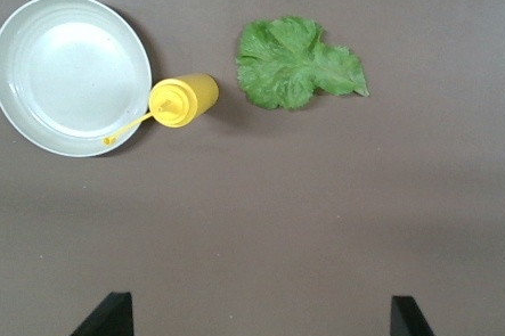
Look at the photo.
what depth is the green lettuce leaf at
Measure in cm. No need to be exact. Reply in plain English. The camera is separated from the green lettuce leaf by 54cm.
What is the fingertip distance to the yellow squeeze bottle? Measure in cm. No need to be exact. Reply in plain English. Distance from the fingertips to the yellow squeeze bottle: 29cm.
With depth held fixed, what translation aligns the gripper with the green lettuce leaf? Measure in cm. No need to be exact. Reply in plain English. Aligning the claw with the green lettuce leaf in the end effector's frame takes 2cm to the right and 11cm up.
